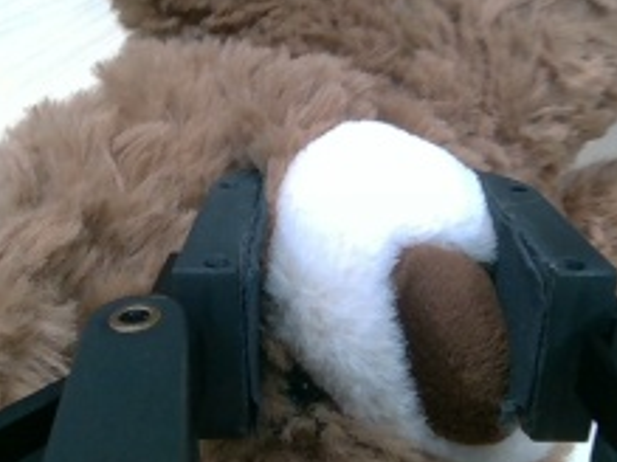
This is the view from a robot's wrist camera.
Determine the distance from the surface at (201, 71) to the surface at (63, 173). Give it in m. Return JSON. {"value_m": 0.034}
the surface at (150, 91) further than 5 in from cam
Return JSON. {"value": false}
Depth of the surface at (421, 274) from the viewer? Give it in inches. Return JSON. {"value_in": 3.3}
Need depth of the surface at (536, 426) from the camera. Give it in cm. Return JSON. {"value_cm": 7.7}
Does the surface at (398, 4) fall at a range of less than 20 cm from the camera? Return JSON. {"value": true}
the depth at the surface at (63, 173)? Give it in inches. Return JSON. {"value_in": 3.7}
